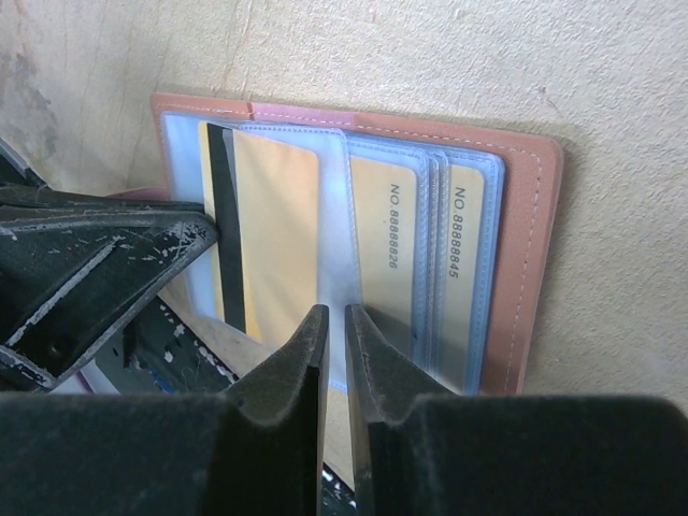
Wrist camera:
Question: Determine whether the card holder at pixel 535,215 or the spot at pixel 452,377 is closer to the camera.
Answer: card holder at pixel 535,215

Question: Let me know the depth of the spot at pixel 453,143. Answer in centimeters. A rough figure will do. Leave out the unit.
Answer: 12

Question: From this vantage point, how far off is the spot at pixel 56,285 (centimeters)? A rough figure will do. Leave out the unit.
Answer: 16

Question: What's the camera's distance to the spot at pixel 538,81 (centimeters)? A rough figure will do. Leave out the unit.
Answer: 10

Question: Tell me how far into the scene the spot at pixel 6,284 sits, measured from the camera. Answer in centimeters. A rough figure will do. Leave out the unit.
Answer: 16

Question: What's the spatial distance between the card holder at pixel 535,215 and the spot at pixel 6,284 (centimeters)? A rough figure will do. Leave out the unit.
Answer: 17

